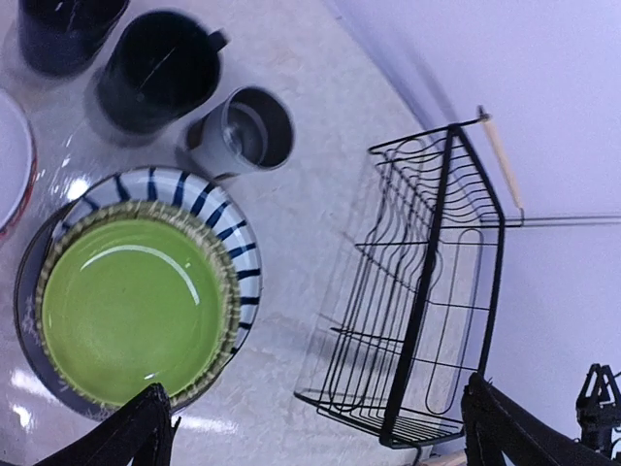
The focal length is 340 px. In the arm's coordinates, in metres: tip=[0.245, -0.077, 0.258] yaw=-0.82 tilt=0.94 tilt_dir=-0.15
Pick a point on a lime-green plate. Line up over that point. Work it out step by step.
Lime-green plate: pixel (132, 316)
Going straight down, the gripper lands at: (122, 315)
Error right in the picture ≈ 0.009 m
Error up in the picture ≈ -0.001 m
Picture right, in the arm's axes = (cos(yaw), sin(yaw)) = (cos(-0.82), sin(-0.82)) = (0.682, -0.731)
Picture up, in the arm's axes = (-sin(yaw), cos(yaw)) = (0.731, 0.682)
Move = error right * picture right + error up * picture up = 0.009 * (0.682, -0.731) + (-0.001) * (0.731, 0.682) = (0.005, -0.007) m
New position = tip + move = (0.245, -0.077) + (0.005, -0.007) = (0.250, -0.084) m
Distance to move = sqrt(0.005^2 + (-0.007)^2) = 0.009 m
Lined up to begin with (within 0.02 m)? 0.009 < 0.02, so yes
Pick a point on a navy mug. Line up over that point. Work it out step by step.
Navy mug: pixel (63, 33)
Going straight down, the gripper lands at: (122, 315)
Error right in the picture ≈ -0.075 m
Error up in the picture ≈ 0.196 m
Picture right, in the arm's axes = (cos(yaw), sin(yaw)) = (cos(-0.82), sin(-0.82)) = (0.682, -0.731)
Picture up, in the arm's axes = (-sin(yaw), cos(yaw)) = (0.731, 0.682)
Move = error right * picture right + error up * picture up = -0.075 * (0.682, -0.731) + 0.196 * (0.731, 0.682) = (0.092, 0.188) m
New position = tip + move = (0.245, -0.077) + (0.092, 0.188) = (0.337, 0.111) m
Distance to move = sqrt(0.092^2 + 0.188^2) = 0.209 m
Lined up to begin with (within 0.02 m)? 0.209 >= 0.02, so no
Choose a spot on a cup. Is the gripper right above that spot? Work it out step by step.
Cup: pixel (162, 68)
Going straight down, the gripper lands at: (122, 315)
Error right in the picture ≈ 0.027 m
Error up in the picture ≈ 0.222 m
Picture right, in the arm's axes = (cos(yaw), sin(yaw)) = (cos(-0.82), sin(-0.82)) = (0.682, -0.731)
Picture up, in the arm's axes = (-sin(yaw), cos(yaw)) = (0.731, 0.682)
Move = error right * picture right + error up * picture up = 0.027 * (0.682, -0.731) + 0.222 * (0.731, 0.682) = (0.181, 0.132) m
New position = tip + move = (0.245, -0.077) + (0.181, 0.132) = (0.426, 0.055) m
Distance to move = sqrt(0.181^2 + 0.132^2) = 0.224 m
Lined up (within 0.02 m)? 0.224 >= 0.02, so no
